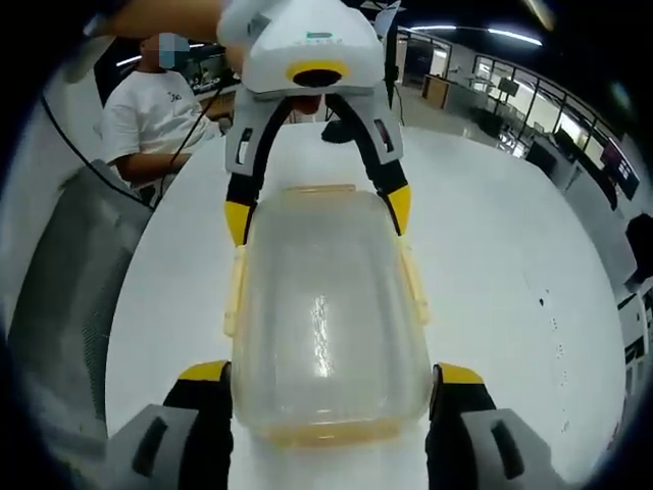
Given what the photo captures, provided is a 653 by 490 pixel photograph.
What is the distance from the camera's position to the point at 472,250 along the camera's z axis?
0.762ft

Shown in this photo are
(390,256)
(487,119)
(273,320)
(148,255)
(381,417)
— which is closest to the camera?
(381,417)

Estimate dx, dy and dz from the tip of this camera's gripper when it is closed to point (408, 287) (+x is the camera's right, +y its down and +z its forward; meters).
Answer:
(0.041, -0.038, 0.004)

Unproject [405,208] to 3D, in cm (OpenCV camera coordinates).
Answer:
(6.1, -4.1, 15.8)

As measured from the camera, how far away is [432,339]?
17.5 centimetres

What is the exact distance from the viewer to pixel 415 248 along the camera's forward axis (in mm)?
232

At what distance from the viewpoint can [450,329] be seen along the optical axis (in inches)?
7.03

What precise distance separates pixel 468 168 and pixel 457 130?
331.3 centimetres

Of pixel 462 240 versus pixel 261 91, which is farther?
pixel 462 240

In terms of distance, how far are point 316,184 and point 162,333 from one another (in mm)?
280

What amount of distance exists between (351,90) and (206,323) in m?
0.232

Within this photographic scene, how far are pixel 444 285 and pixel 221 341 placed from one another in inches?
9.12

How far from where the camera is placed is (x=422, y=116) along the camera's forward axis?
2.591m

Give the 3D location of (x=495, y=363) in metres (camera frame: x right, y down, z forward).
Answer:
(0.174, 0.107, 0.153)

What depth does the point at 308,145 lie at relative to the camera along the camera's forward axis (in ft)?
1.215

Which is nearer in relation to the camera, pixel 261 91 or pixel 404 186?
pixel 261 91

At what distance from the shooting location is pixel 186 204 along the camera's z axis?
0.283 metres

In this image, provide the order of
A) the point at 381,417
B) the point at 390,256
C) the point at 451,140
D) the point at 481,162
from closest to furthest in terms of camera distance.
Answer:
the point at 381,417, the point at 390,256, the point at 481,162, the point at 451,140

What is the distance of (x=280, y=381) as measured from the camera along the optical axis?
0.100 metres

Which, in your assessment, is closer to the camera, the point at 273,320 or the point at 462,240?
the point at 273,320

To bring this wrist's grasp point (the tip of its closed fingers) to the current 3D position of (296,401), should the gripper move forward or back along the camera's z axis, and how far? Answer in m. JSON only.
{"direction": "back", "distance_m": 0.034}

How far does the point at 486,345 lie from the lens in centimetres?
16.5

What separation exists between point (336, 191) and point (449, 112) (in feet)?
15.822

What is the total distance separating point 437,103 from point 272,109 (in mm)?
4820

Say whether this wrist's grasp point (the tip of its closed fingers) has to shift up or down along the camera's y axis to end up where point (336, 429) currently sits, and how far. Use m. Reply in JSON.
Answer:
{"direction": "down", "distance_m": 0.030}

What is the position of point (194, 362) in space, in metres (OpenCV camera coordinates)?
(-0.126, 0.097, 0.159)

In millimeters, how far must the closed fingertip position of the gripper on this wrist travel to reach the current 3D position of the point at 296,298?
44
